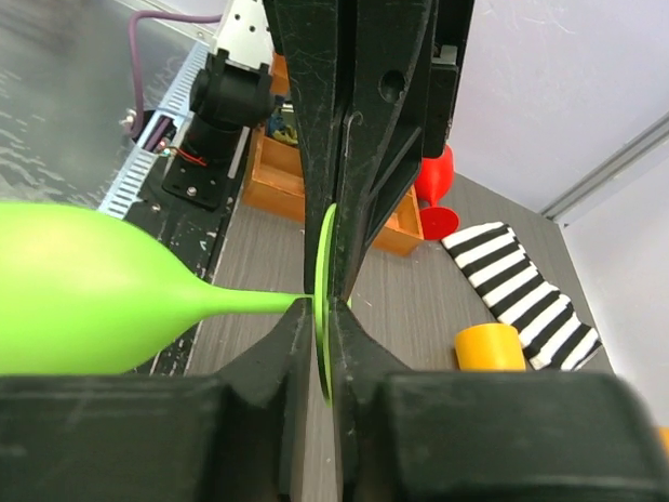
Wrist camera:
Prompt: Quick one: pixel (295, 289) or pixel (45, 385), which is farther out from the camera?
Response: Farther: pixel (295, 289)

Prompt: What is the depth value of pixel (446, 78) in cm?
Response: I'd say 16.2 cm.

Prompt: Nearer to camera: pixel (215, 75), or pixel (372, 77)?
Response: Pretty sure it's pixel (372, 77).

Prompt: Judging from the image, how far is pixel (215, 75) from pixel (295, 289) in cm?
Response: About 25.6 cm apart.

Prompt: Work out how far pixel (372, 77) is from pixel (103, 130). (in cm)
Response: Roughly 48.7 cm in a straight line.

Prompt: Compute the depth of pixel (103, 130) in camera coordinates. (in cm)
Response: Around 51.2 cm.

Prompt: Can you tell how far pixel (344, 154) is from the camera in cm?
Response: It's roughly 14.9 cm from the lens.

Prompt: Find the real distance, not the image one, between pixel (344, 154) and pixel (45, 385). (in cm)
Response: About 12.6 cm apart.

